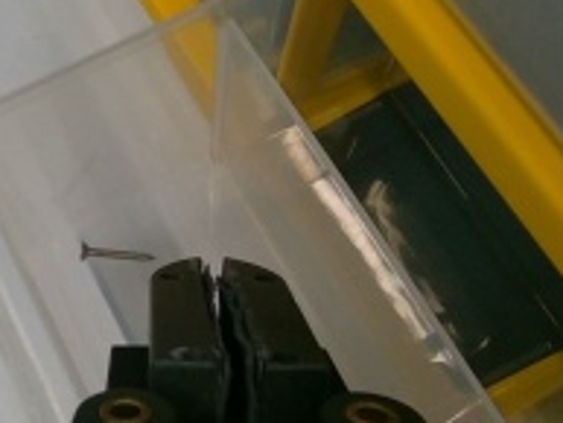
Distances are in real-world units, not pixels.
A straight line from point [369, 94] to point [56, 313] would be 5.3 in long.
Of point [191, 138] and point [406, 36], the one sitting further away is point [191, 138].
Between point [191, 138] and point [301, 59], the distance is 2.7 in.
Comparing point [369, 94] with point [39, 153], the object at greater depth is point [369, 94].
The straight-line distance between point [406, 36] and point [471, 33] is 0.5 in.
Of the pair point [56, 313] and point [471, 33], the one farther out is point [56, 313].
